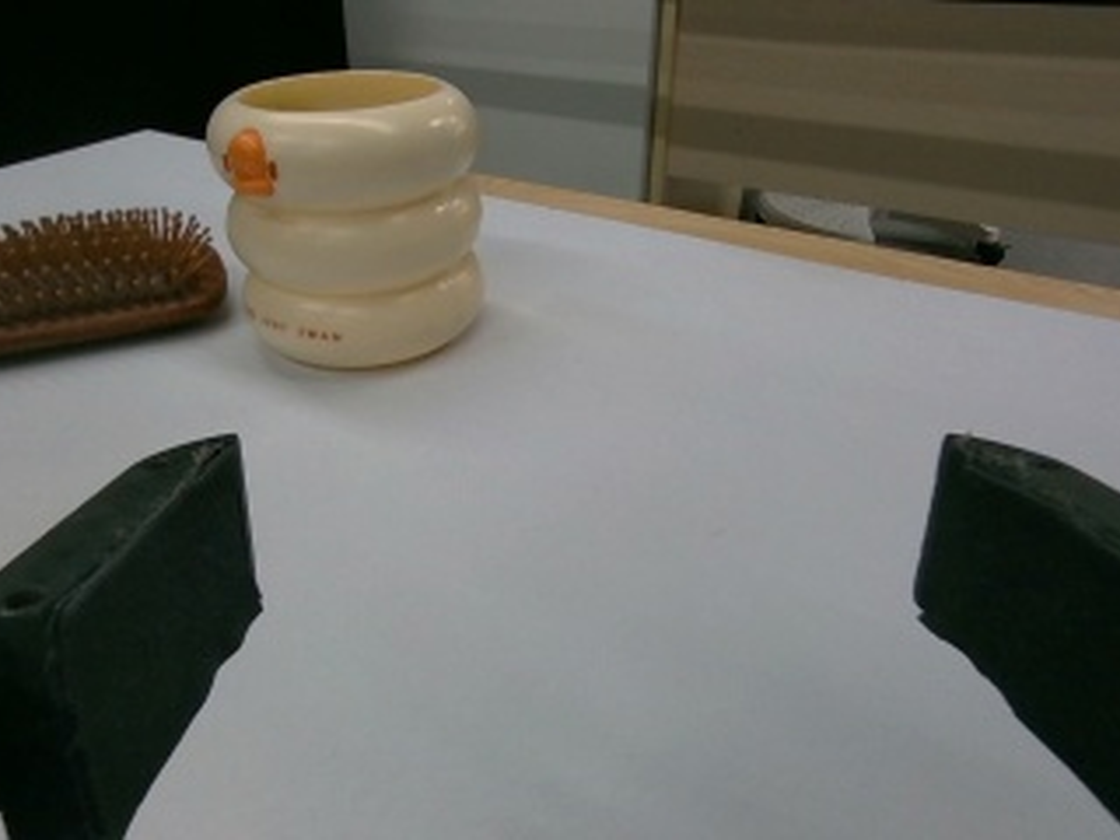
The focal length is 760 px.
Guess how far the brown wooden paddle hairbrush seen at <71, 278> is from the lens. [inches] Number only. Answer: 13
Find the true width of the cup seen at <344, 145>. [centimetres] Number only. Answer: 10
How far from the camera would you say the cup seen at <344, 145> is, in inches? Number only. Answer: 10
